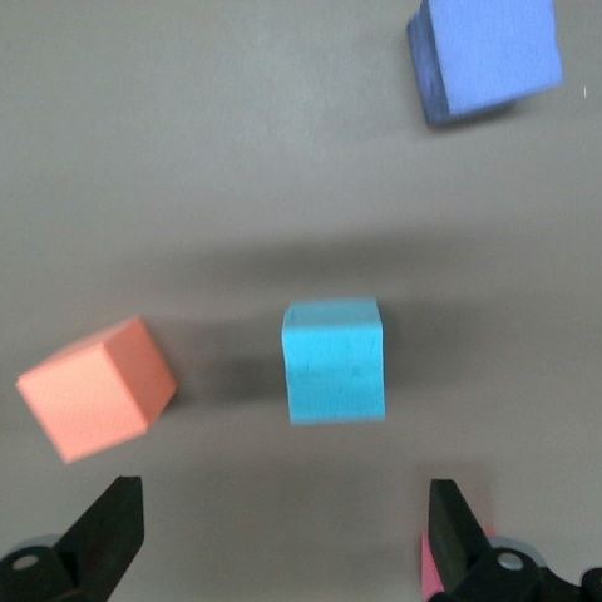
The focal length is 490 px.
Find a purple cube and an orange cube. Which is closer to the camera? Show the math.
Purple cube: at (487, 54), depth ≈ 24.0 cm
Orange cube: at (99, 386), depth ≈ 29.1 cm
Compare the depths: 24.0 < 29.1
Answer: purple cube
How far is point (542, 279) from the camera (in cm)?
33.2
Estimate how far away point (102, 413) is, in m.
0.295
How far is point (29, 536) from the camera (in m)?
0.396
